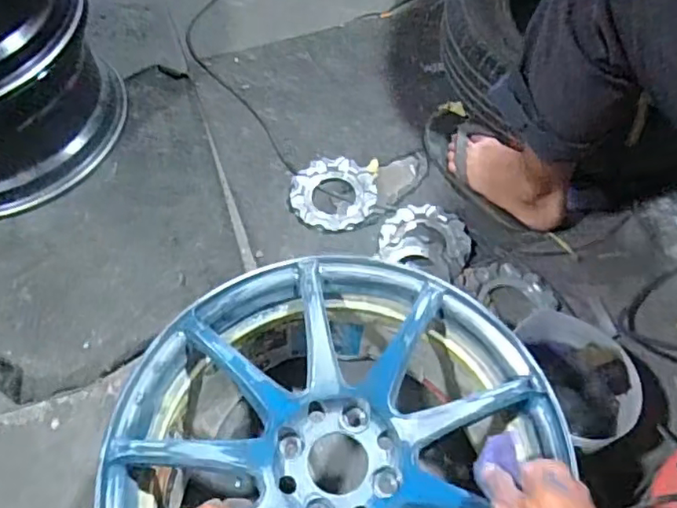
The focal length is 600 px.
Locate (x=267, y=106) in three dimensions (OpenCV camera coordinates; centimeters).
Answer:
(-12.9, -26.7, 108.3)

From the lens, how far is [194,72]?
1131 mm

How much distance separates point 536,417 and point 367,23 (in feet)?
2.913

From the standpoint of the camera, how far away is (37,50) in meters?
0.875

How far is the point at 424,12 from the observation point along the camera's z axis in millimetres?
1204

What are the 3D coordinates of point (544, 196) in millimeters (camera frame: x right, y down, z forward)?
(304, -85, 882)

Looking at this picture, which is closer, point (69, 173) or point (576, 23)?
point (576, 23)

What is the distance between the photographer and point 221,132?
1042 mm

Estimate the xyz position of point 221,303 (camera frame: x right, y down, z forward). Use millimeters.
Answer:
(-127, 54, 651)

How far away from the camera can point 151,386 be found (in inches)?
23.57

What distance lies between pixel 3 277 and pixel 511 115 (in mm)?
769

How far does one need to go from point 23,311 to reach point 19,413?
15.7 cm

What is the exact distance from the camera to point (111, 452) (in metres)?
0.555

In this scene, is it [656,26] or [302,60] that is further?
[302,60]

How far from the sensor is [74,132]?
99.4cm

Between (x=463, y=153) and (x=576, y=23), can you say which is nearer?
(x=576, y=23)

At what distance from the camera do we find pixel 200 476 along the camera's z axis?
29.00 inches

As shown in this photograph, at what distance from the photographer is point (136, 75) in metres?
1.117

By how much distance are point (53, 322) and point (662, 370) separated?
0.852 metres

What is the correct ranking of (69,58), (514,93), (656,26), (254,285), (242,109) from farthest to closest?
(242,109) > (69,58) > (514,93) > (254,285) > (656,26)

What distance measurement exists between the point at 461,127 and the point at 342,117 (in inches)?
8.49

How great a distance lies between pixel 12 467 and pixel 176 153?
0.525 metres

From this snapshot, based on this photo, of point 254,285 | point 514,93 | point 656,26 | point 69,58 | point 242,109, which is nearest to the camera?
point 656,26
